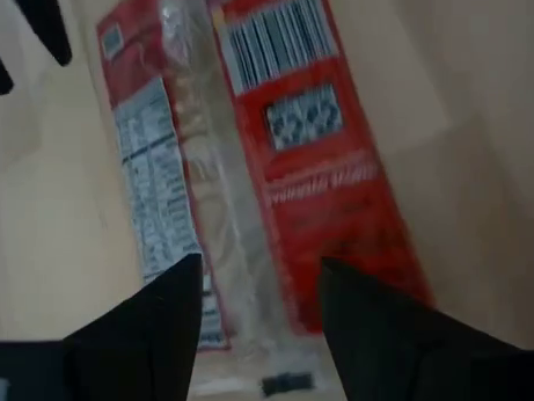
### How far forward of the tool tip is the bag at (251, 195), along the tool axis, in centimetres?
Around 3.4 cm forward.

